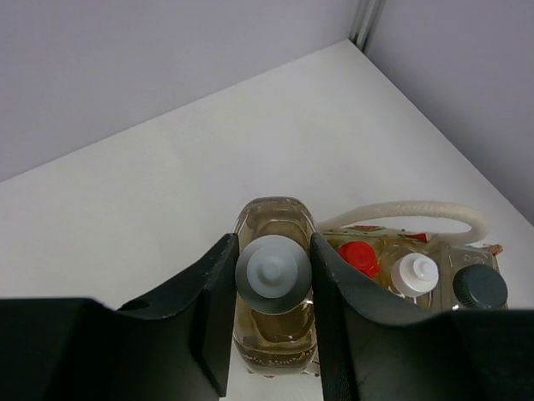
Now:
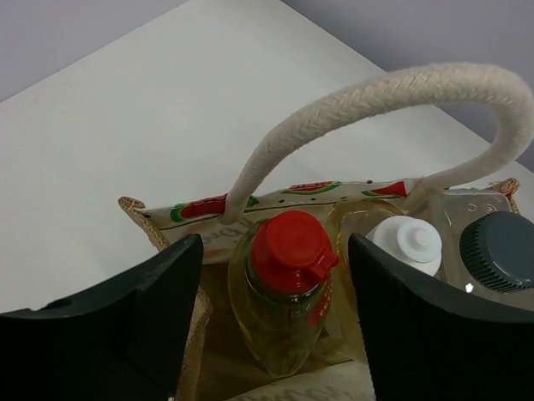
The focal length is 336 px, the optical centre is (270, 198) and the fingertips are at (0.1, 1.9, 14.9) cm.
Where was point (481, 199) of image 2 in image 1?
[474, 254]
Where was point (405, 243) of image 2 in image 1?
[417, 269]
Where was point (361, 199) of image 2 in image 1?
[396, 238]
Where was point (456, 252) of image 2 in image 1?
[450, 282]
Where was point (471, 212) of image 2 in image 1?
[466, 261]
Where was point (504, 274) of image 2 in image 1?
[475, 301]
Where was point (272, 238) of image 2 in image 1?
[348, 253]
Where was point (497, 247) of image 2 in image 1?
[474, 285]
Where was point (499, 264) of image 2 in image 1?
[473, 295]
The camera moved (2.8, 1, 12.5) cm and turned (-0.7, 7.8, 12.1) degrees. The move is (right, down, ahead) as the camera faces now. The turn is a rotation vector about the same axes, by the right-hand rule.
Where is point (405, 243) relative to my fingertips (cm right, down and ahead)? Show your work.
Match in image 1: (417, 269)
Lens distortion: small
Corrected for the turn = (417, 269) rotated by (0.7, -7.8, -12.1) degrees = (376, 235)
Parallax in x = 376 - 405 = -29 px
Pixels from centre = 376 - 270 = 106 px
Depth = (focal length × move right - pixels from centre × move ahead) / parallax = (336 × 2.8 - 106 × 12.5) / (-29) = (940.8 - 1325) / (-29) = -384.2 / (-29) = 13.2 cm
Right of the camera = (x - centre x) × depth / focal length = (405 - 270) × 13.2 / 336 = 5.3 cm
Down from the camera = (y - centre y) × depth / focal length = (243 - 198) × 13.2 / 336 = 1.8 cm
From the fingertips = (right, down, depth) - fingertips = (5.3, 1.8, 13.2) - (0.1, 1.9, 14.9) = (5.2, -0.1, -1.7) cm
Between the fingers? no
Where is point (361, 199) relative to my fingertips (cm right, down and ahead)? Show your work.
Match in image 1: (396, 238)
Lens distortion: small, but the shift is too small to rely on once the turn is undone
Estimated depth ≈ 20.3 cm
Right of the camera = (x - centre x) × depth / focal length = (361 - 270) × 20.3 / 336 = 5.5 cm
Down from the camera = (y - centre y) × depth / focal length = (199 - 198) × 20.3 / 336 = 0.1 cm
From the fingertips = (right, down, depth) - fingertips = (5.5, 0.1, 20.3) - (0.1, 1.9, 14.9) = (5.4, -1.8, 5.4) cm
Between the fingers? no
